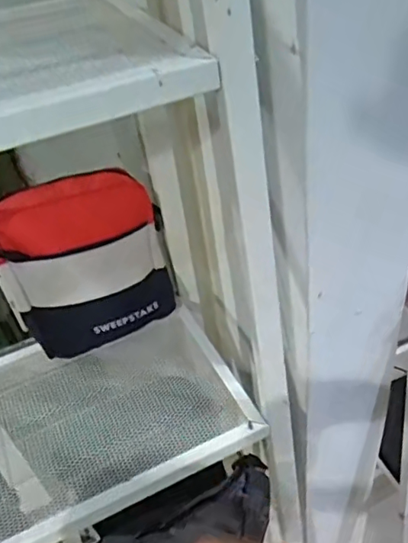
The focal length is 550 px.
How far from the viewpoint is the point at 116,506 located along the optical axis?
1.667 ft

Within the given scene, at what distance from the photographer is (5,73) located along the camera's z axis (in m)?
0.36

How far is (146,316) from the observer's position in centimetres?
63.3

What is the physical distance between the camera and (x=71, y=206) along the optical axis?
0.56 meters

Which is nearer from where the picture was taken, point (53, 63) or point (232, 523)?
point (53, 63)

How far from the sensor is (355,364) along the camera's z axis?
59.5cm

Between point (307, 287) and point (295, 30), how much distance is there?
0.22 metres

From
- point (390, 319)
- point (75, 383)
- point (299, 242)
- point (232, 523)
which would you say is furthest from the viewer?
point (232, 523)

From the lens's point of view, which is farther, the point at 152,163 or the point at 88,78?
the point at 152,163

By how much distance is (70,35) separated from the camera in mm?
406

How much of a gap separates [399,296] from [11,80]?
39.1cm

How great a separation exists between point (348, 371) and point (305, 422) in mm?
79

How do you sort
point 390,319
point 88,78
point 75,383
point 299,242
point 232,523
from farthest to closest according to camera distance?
point 232,523, point 75,383, point 390,319, point 299,242, point 88,78

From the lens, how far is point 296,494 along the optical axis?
0.62m

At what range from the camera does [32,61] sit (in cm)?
37.8

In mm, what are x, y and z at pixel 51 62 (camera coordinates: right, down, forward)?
(-95, -130, 372)

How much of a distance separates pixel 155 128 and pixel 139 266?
0.481 ft

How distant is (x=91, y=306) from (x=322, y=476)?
15.66 inches

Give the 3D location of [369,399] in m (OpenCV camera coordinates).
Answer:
(0.209, 0.162, 0.668)

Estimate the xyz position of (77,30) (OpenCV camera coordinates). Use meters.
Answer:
(-0.087, -0.167, 0.414)

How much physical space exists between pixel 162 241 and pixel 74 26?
0.28 metres

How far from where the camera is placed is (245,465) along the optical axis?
0.73 metres

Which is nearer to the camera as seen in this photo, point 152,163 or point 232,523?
point 152,163
